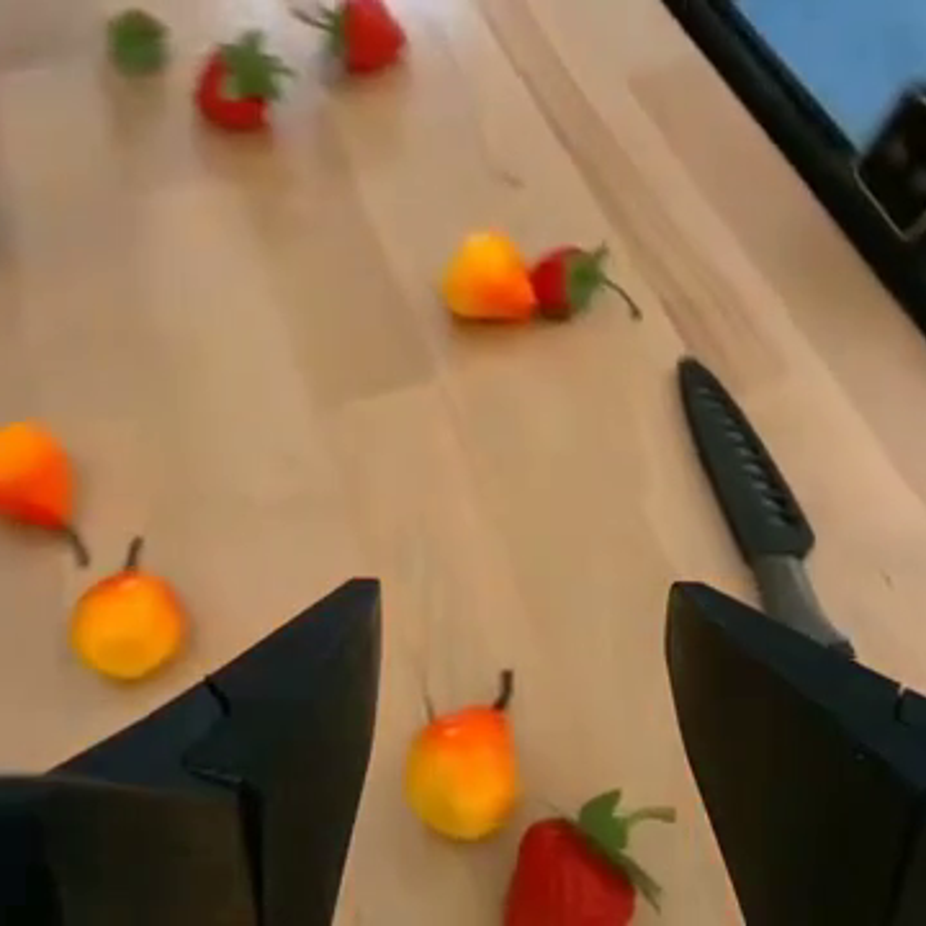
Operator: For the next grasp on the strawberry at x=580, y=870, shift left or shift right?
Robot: right
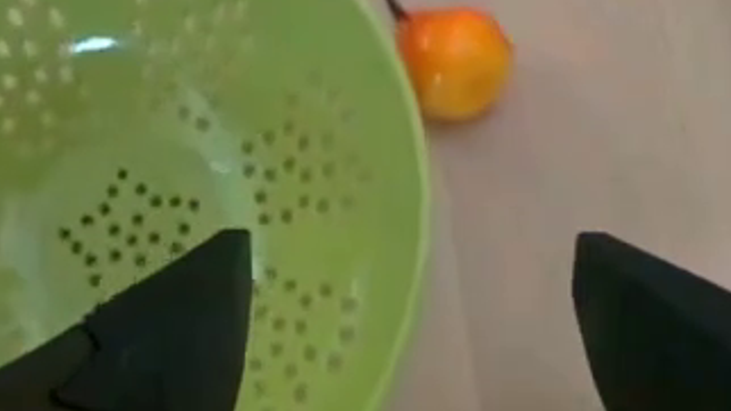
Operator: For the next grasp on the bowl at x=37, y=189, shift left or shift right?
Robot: left
